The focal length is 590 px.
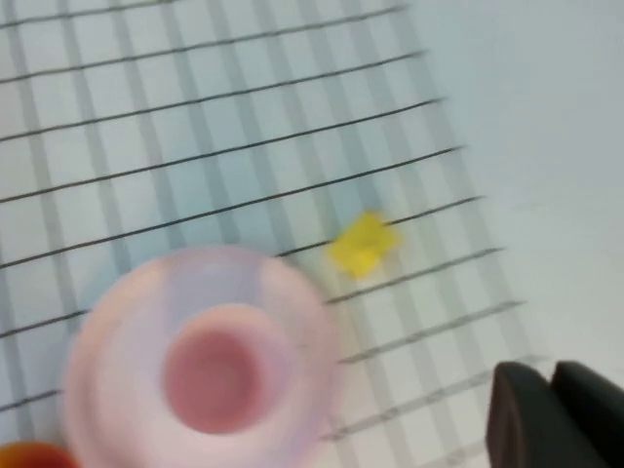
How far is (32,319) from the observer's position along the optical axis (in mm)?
433

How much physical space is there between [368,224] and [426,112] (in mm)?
132

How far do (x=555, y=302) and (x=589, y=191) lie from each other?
0.395ft

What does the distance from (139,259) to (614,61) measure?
515 millimetres

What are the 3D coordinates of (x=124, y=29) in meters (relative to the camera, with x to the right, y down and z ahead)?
(-0.155, -0.182, 0.513)

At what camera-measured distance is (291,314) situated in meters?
0.47

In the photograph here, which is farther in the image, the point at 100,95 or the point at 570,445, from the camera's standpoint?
the point at 100,95

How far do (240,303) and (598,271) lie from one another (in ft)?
1.08

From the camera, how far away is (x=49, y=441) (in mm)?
410

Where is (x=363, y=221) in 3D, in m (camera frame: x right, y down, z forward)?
(0.050, -0.016, 0.501)

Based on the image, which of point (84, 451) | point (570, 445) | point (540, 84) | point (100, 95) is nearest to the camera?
point (570, 445)

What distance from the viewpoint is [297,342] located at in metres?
0.47

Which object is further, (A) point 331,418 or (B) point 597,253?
(B) point 597,253

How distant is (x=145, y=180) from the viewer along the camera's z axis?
47.8cm

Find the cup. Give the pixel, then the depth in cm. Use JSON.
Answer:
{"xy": [210, 380], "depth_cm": 44.4}

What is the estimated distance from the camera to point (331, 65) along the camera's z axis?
544 mm

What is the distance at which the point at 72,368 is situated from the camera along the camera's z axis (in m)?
0.42

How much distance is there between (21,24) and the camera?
496mm
